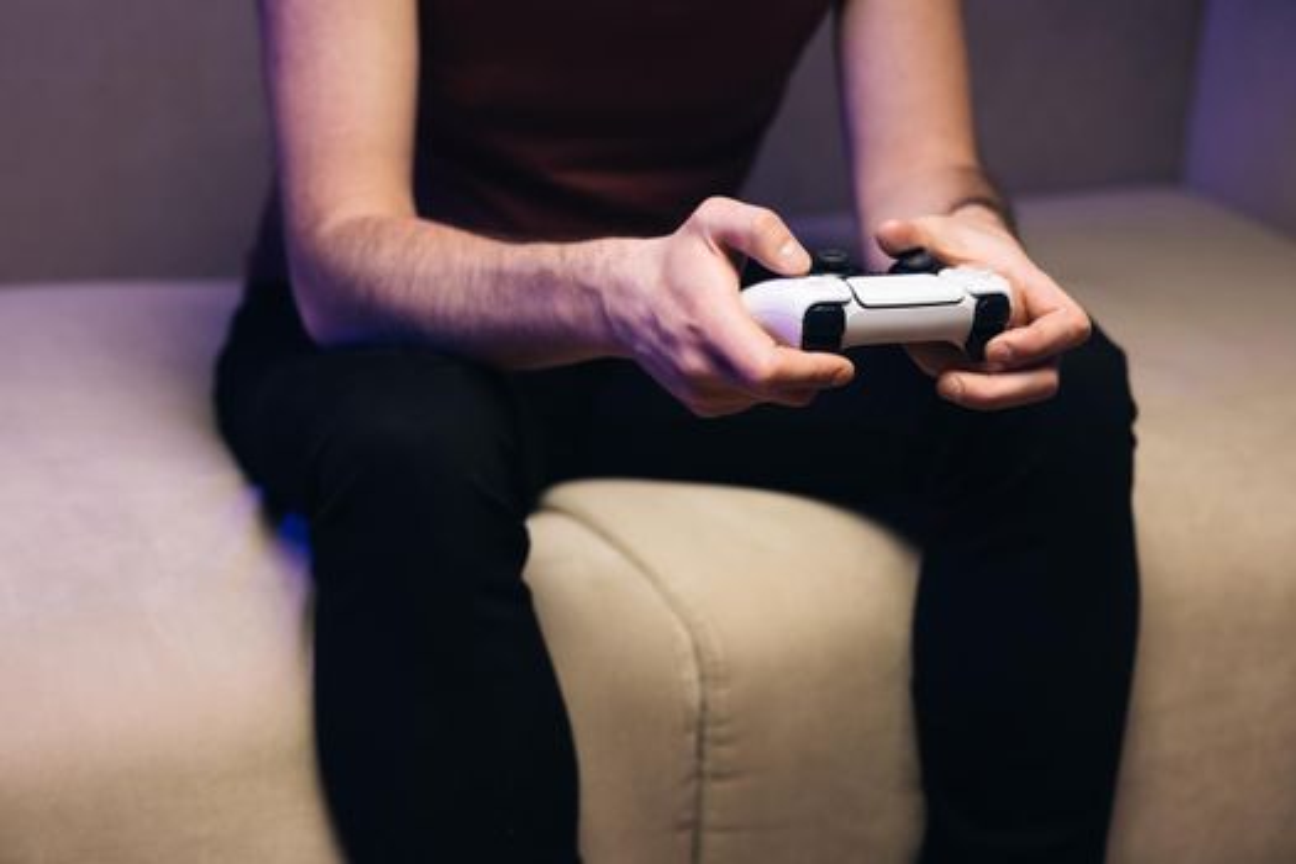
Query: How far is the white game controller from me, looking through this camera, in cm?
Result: 157cm
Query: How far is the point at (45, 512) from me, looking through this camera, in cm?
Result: 182cm
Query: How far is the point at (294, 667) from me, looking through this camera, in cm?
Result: 167cm
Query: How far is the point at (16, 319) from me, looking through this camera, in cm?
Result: 222cm
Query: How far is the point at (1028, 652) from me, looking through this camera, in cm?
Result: 175cm
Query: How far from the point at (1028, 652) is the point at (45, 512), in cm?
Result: 65cm
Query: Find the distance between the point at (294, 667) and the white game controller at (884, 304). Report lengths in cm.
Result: 42cm
